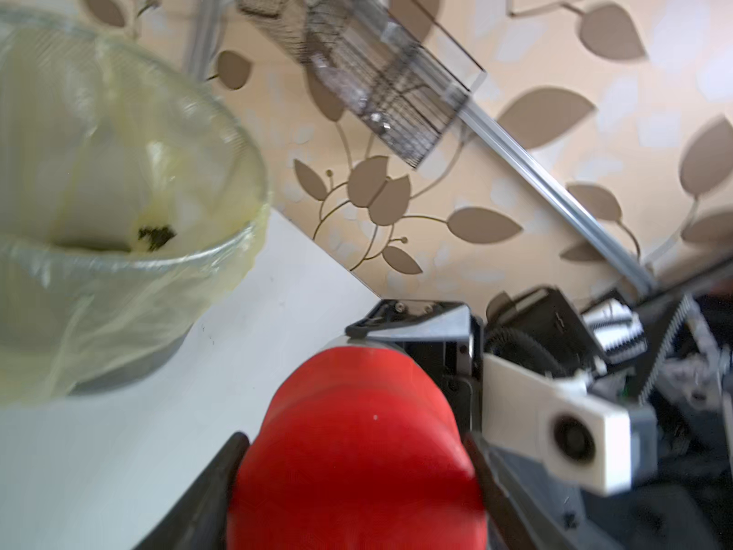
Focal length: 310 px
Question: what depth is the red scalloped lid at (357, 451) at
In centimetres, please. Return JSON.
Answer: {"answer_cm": 7.2}

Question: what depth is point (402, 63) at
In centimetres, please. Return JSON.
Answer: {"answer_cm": 53.9}

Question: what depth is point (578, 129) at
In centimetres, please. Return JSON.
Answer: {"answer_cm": 53.4}

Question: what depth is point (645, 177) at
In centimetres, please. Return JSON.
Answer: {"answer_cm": 54.2}

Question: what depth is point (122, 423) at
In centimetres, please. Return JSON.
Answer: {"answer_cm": 35.4}

